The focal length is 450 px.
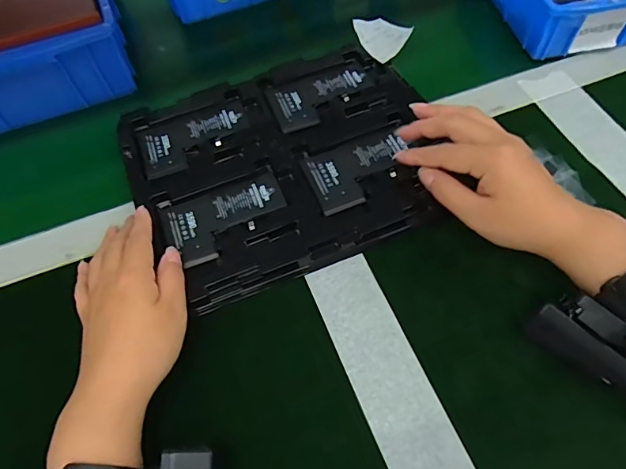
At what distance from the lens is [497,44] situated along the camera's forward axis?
1.780 feet

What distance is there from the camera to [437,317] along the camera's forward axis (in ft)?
1.111

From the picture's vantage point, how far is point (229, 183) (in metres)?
0.389

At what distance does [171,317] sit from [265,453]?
109 mm

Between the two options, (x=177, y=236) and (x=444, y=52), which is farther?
(x=444, y=52)

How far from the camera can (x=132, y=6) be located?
0.618 m

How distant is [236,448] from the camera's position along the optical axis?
0.956ft

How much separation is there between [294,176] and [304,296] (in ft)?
0.348

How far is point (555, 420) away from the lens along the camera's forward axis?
0.989 feet

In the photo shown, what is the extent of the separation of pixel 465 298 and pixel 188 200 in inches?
9.34

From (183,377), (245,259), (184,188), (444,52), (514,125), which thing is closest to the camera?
(183,377)

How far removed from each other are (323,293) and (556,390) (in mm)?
171

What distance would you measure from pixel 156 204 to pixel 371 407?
235 millimetres

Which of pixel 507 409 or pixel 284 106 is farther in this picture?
pixel 284 106

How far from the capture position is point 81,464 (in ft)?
0.819

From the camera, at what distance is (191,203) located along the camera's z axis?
38.1cm

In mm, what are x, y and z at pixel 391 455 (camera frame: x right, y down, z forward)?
(51, 143, 296)

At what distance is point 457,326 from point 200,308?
0.188 m

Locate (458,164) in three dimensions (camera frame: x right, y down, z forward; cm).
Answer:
(10.2, -5.0, 32.1)

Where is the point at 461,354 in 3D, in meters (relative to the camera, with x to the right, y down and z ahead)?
(0.105, 0.085, 0.324)

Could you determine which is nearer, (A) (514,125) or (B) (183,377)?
(B) (183,377)

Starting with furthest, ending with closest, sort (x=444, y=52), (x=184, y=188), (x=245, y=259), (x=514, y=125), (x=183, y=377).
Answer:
1. (x=444, y=52)
2. (x=514, y=125)
3. (x=184, y=188)
4. (x=245, y=259)
5. (x=183, y=377)

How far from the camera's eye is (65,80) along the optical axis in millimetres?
436
